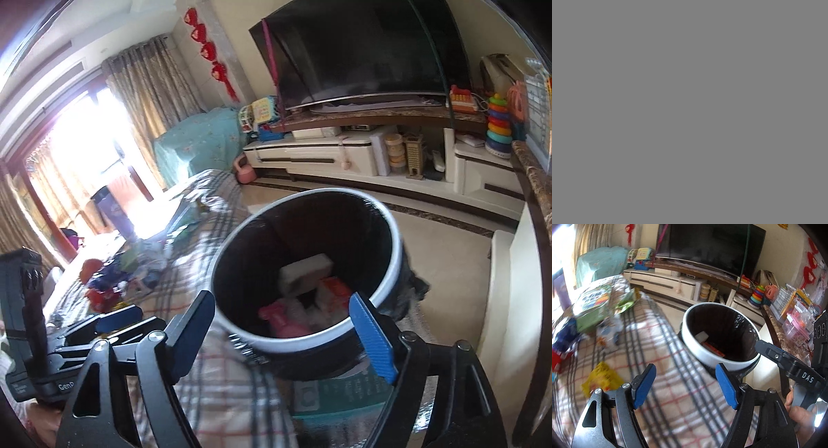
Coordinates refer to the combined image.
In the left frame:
Prompt: distance from the white block at column 305, row 272 to the point at column 201, row 160? Answer in a sentence.
Response: The white block at column 305, row 272 and the point at column 201, row 160 are 1625mm apart.

Prompt: Q: distance between the point at column 276, row 259 and the bin at column 394, row 241? Answer in a sentence.
Response: From the point at column 276, row 259 to the bin at column 394, row 241 it is 180mm.

Prompt: How much greater is the camera distance to the point at column 435, row 109 than to the bin at column 394, row 241? Answer in a sentence.
Response: The point at column 435, row 109 sits deeper in the scene than the bin at column 394, row 241, by 429mm.

Prompt: the depth at the point at column 290, row 81? Answer in a sentence.
Response: From the viewpoint of this photo, the point at column 290, row 81 is 1125mm away.

Prompt: What's the camera depth reading for the white block at column 305, row 272? Answer in a sentence.
Response: The white block at column 305, row 272 lies at roughly 302mm from the camera.

Prompt: Estimate how far from the lens the point at column 133, row 254 is. Answer in a sentence.
Response: Seen from the camera, the point at column 133, row 254 lies at a depth of 307mm.

